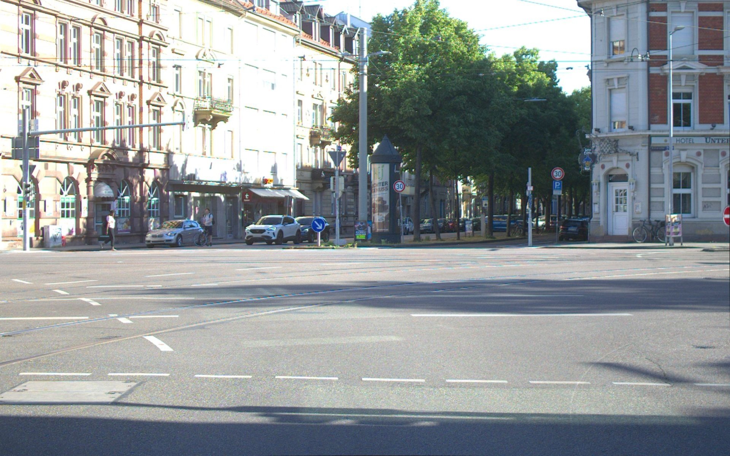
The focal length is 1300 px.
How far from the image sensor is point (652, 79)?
57.5m

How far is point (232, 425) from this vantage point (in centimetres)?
870

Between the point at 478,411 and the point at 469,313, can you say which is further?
the point at 469,313

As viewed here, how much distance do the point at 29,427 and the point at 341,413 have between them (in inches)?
85.2

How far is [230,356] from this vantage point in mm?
12522

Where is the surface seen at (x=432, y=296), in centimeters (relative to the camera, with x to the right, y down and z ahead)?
(107, 111, 1983)

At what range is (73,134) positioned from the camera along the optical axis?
65528 mm

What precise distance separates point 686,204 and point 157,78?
3125 centimetres

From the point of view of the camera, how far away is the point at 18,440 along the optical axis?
313 inches

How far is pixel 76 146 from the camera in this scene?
2574 inches

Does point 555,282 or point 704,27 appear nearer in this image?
point 555,282

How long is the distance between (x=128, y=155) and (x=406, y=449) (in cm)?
6312

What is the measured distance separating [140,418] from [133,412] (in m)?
0.14

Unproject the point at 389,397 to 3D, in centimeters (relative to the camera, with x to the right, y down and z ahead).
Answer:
(21, 134, 1008)

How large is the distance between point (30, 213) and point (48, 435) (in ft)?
180

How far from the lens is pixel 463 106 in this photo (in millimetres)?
68827

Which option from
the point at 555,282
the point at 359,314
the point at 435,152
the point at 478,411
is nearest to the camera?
the point at 478,411

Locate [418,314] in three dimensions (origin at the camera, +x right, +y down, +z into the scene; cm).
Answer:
(74, 119, 1722)

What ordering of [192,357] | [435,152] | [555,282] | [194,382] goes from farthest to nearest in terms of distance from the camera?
[435,152] → [555,282] → [192,357] → [194,382]

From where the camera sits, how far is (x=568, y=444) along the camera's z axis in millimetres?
8268

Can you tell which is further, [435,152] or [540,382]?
[435,152]

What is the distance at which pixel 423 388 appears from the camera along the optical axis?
10487mm

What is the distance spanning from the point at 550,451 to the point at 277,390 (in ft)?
9.29
